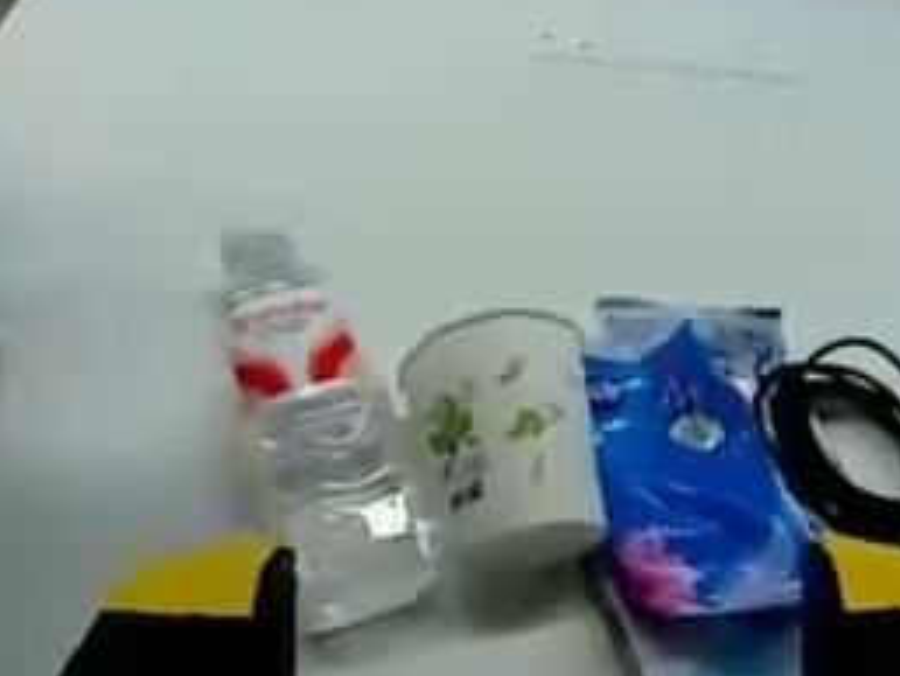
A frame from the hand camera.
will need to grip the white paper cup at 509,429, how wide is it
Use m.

Close to 0.054 metres.

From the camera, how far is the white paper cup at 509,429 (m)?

Somewhere near 0.235 metres.

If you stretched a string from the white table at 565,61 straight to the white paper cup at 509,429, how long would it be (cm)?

Looks like 42.6 centimetres.

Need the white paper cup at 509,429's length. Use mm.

Best guess, 88 millimetres.

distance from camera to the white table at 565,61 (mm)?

About 608 millimetres from the camera.

